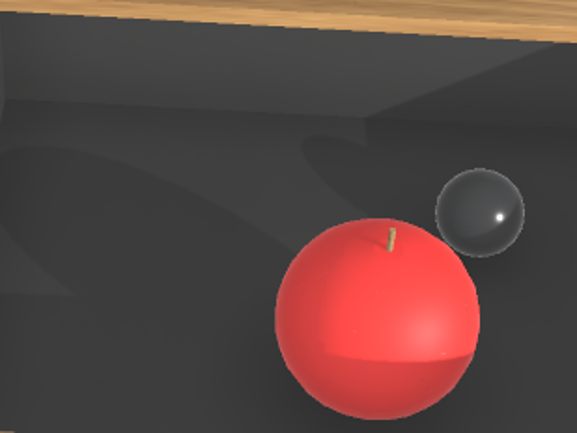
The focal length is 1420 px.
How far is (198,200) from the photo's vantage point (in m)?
0.663

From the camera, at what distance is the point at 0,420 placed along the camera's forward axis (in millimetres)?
554

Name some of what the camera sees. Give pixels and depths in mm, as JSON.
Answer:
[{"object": "ball", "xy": [480, 213], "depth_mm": 623}]

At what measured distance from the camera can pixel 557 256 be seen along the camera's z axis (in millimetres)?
655

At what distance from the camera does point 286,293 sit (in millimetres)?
547

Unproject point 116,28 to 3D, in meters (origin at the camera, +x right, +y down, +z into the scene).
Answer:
(-0.083, -0.091, 0.683)

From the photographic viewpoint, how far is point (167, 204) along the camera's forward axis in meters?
0.659

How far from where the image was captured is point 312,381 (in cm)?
54.1

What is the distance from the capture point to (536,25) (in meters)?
0.575

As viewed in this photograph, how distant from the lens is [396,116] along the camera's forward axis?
0.723 meters

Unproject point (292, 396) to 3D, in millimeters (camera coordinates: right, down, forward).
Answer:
(2, 73, 577)
